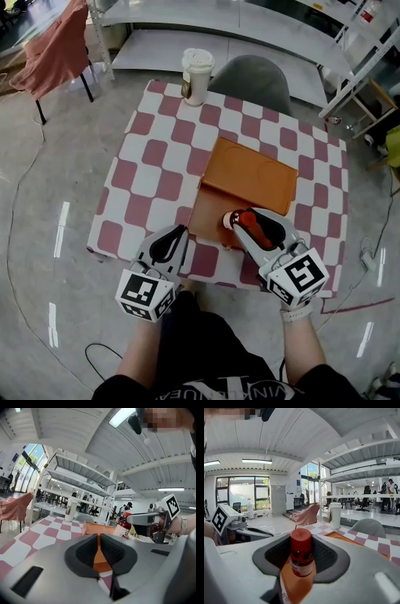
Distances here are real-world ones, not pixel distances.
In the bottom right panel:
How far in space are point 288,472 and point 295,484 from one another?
0.98 meters

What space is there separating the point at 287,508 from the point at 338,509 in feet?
12.64

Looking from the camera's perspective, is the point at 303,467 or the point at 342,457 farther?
the point at 303,467

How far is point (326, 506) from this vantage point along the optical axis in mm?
4242

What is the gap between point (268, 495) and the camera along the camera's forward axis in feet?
13.13

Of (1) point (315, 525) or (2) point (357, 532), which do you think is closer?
(2) point (357, 532)

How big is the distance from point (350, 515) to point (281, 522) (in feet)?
8.63

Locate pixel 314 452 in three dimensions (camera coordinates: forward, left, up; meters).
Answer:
(2.044, -0.495, 2.052)

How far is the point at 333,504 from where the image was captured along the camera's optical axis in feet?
1.38

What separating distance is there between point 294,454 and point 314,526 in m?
2.98

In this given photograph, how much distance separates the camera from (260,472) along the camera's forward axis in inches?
127.00

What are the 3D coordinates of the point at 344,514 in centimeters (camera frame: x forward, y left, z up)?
(126.3, -91.7, -18.1)

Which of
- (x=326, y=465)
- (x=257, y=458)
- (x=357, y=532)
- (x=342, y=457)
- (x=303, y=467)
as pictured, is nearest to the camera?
(x=357, y=532)

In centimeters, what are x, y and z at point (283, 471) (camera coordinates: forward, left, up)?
(392.9, 126.1, 231.4)

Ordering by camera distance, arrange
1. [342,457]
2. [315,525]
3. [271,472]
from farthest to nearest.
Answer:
[271,472] > [342,457] > [315,525]

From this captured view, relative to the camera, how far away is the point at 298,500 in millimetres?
4822

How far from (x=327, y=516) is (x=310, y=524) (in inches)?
26.15

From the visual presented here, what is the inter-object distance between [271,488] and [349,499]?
4.56 m

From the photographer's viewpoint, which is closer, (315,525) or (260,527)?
(315,525)

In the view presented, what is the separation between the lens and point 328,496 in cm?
139.1

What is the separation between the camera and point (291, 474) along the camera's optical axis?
389.1cm

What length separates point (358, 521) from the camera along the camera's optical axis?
0.52m

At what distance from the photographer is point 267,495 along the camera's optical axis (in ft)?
13.07
